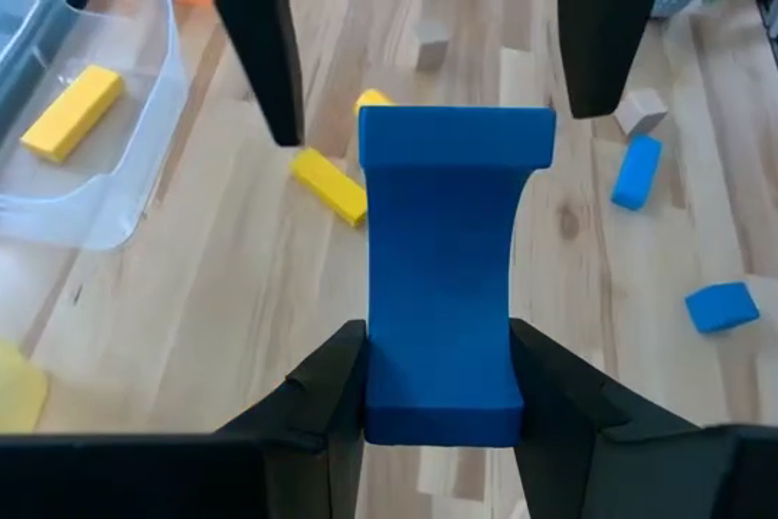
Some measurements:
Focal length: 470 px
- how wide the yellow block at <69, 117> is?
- 3.5 cm
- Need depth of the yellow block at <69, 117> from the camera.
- 37.0 cm
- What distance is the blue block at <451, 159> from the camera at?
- 8.3 cm
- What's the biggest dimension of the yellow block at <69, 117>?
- 9.2 cm
